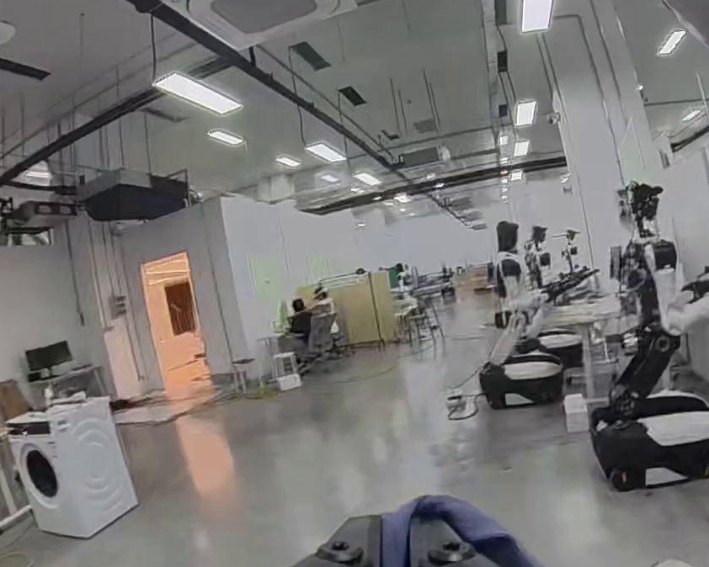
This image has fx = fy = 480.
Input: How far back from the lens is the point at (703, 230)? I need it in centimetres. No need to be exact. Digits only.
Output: 274
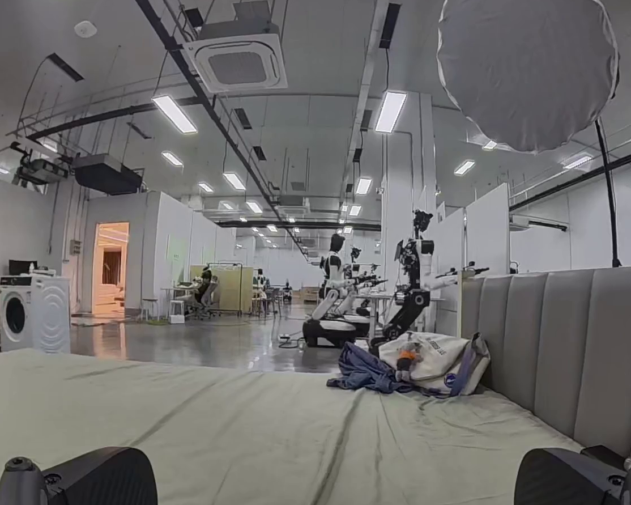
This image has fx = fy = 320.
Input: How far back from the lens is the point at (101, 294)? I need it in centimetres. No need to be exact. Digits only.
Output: 687
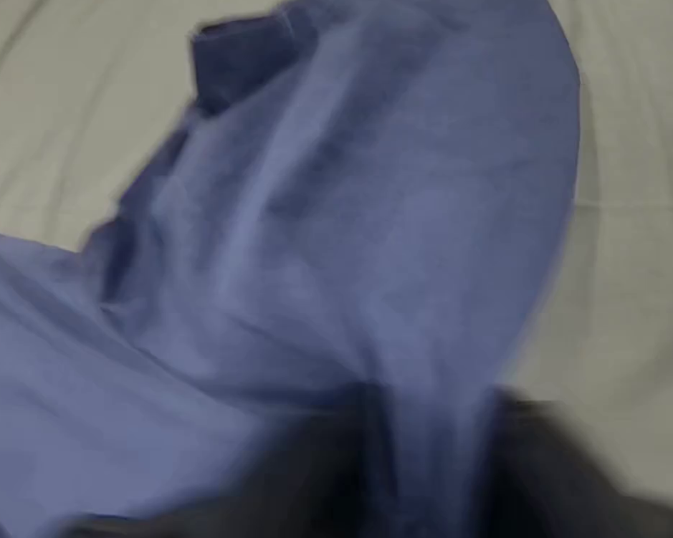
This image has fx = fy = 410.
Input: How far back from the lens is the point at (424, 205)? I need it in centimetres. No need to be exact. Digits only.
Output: 12
